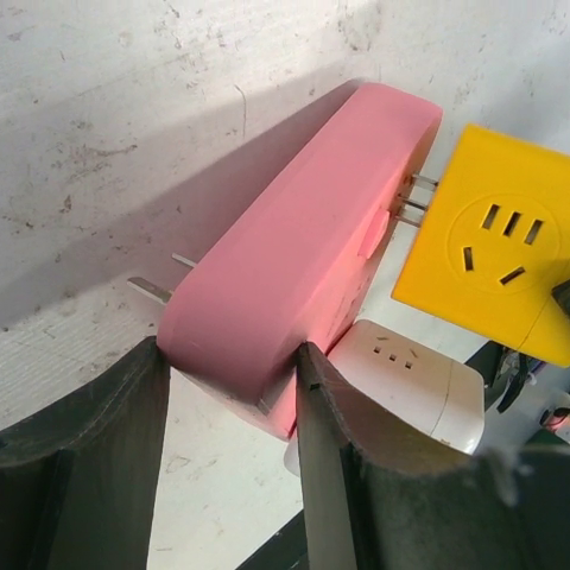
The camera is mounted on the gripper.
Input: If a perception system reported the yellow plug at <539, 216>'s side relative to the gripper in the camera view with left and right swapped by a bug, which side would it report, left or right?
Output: left
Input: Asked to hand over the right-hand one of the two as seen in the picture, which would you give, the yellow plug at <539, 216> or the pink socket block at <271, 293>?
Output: the yellow plug
